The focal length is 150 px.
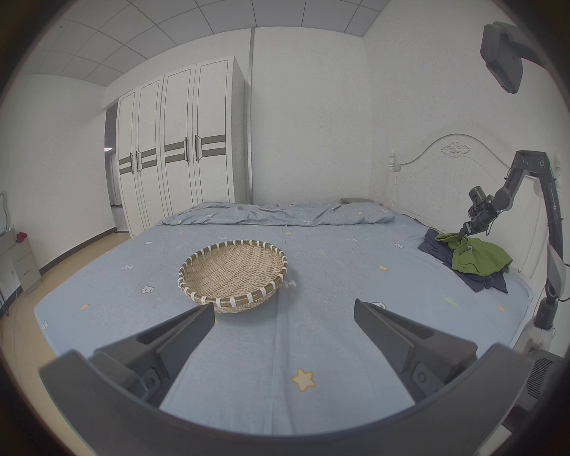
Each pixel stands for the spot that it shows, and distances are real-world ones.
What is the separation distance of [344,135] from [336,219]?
1.394 m

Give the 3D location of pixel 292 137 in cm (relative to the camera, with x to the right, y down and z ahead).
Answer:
(10.2, -108.0, 166.9)

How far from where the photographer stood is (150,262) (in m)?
0.464

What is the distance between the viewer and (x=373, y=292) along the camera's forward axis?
0.355 meters

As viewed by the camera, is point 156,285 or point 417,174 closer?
point 156,285

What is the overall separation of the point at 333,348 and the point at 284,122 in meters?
2.019

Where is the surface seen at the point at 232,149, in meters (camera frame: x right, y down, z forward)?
(-0.467, -0.714, 1.271)

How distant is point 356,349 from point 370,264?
12.72 inches

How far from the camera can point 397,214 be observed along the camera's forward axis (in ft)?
3.645

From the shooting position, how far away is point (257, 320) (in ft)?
0.940

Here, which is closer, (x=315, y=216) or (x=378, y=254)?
(x=378, y=254)

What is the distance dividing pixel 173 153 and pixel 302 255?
61.27 inches

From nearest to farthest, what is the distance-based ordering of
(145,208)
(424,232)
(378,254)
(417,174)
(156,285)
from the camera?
1. (156,285)
2. (378,254)
3. (424,232)
4. (417,174)
5. (145,208)

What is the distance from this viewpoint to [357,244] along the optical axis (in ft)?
2.067

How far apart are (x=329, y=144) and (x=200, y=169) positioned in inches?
57.87

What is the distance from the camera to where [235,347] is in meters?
0.225

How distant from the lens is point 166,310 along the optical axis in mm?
281

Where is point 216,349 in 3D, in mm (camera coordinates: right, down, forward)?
(-121, 217, 216)

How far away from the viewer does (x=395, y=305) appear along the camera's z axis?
0.979ft

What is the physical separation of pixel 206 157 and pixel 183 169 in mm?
271

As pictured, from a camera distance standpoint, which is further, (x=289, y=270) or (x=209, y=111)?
(x=209, y=111)

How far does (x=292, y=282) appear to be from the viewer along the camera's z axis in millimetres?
410

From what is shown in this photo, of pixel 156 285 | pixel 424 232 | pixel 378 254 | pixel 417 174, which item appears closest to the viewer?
pixel 156 285
